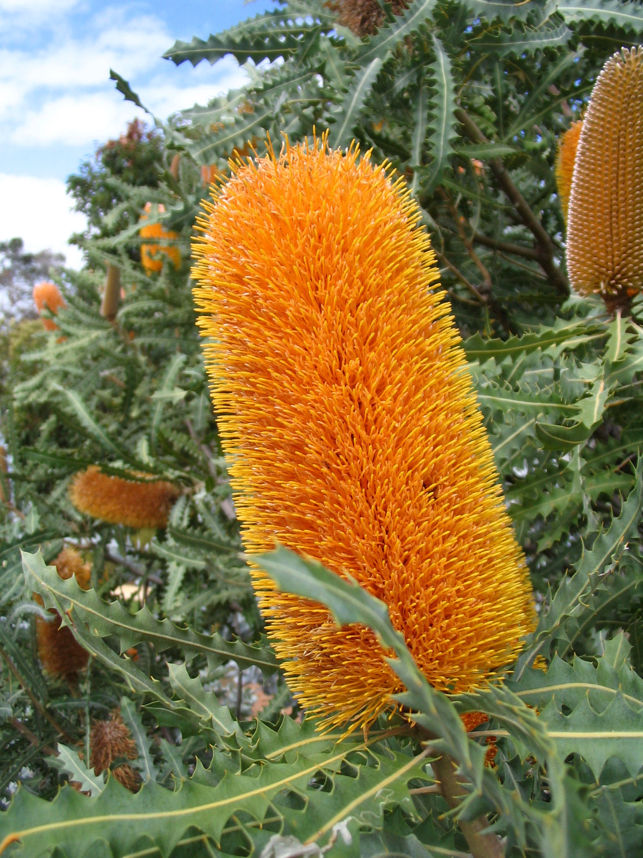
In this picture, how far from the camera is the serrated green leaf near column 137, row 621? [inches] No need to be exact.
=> 10
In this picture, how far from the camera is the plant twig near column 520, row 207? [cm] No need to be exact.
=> 41
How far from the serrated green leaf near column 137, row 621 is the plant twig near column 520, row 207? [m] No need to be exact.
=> 0.30
